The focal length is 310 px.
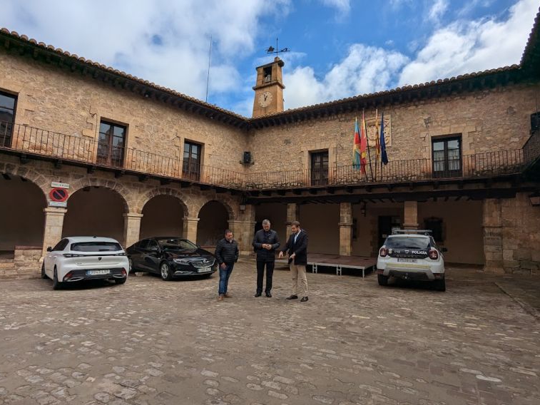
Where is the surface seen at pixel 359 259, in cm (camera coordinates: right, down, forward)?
(356, 229, 1236)

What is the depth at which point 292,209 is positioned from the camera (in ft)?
51.8

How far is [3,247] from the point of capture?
13333 mm

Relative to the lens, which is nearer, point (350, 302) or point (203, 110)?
point (350, 302)

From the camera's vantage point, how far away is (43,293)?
7261 mm

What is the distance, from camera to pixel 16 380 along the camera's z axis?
9.92 ft

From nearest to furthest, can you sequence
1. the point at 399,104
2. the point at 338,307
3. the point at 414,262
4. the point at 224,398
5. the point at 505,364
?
1. the point at 224,398
2. the point at 505,364
3. the point at 338,307
4. the point at 414,262
5. the point at 399,104

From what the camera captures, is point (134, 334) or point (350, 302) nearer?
point (134, 334)

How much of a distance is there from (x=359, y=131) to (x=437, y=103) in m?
3.39

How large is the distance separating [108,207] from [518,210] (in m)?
17.6

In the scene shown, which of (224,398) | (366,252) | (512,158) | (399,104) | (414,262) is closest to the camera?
(224,398)

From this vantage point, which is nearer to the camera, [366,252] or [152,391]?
[152,391]

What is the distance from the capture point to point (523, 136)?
1152cm

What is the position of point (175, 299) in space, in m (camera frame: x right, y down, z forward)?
(-2.02, 2.09, 6.75)

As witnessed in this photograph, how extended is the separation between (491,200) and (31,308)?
14.1 metres

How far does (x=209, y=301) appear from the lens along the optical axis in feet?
21.7

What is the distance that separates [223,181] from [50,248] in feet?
30.4

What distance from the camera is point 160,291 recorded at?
767 centimetres

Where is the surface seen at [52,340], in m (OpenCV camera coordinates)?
(-2.82, 1.79, 4.10)

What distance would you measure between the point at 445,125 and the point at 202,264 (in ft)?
36.5

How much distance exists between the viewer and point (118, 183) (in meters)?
12.7

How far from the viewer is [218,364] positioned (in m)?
3.39

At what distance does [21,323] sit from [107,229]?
458 inches
